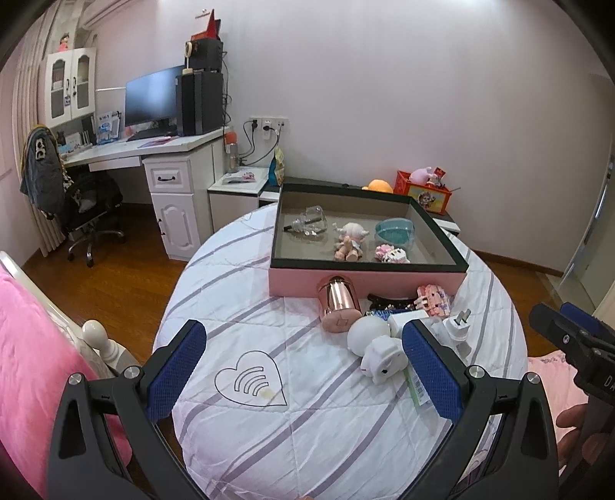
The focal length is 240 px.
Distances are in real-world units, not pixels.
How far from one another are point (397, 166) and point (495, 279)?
1227mm

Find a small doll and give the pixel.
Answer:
(350, 240)

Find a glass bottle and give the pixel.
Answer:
(309, 223)

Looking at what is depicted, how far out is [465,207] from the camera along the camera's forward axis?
4.771 ft

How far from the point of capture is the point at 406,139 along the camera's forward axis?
1268 millimetres

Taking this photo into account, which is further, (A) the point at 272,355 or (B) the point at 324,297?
(B) the point at 324,297

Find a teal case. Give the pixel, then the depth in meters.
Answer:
(395,234), 0.368 meters

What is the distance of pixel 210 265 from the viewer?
323 mm

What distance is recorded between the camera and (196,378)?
192 mm

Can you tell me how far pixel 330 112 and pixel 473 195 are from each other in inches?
47.04

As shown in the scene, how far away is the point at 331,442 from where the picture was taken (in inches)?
6.13

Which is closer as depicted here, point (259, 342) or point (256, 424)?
point (256, 424)

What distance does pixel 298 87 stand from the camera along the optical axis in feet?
3.821

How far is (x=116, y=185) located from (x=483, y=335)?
6.810 feet

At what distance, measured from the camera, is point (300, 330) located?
255 mm

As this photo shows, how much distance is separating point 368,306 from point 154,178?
3.980 feet

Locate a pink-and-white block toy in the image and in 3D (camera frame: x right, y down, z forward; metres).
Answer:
(392, 254), at (0.135, 0.002, 0.336)

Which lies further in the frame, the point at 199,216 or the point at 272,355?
the point at 199,216

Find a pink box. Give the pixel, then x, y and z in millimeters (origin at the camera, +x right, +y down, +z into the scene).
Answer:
[365,283], at (79, 38, 286)

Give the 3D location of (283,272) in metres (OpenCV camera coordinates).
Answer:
(-0.022, 0.022, 0.273)

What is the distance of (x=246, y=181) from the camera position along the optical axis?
4.193 ft

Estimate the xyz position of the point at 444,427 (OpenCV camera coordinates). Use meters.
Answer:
(0.143, 0.175, 0.157)

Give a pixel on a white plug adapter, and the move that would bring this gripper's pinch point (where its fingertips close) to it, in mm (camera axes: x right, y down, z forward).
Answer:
(457, 327), offset (168, 45, 75)
